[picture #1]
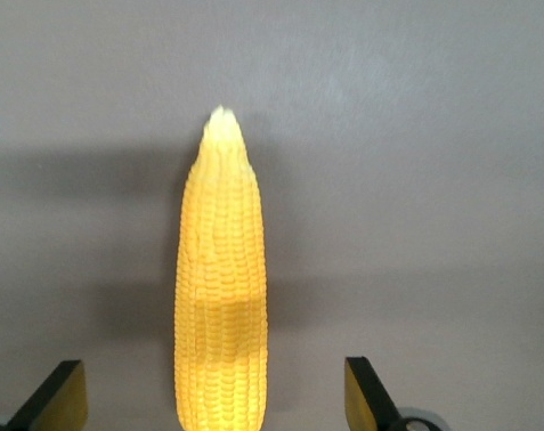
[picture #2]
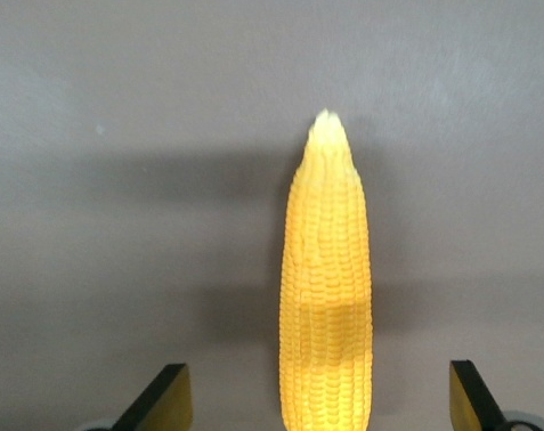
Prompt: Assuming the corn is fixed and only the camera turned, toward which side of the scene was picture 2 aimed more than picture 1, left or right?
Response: left

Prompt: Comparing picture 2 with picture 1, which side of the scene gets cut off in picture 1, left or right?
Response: left

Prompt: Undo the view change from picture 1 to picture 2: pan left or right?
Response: right

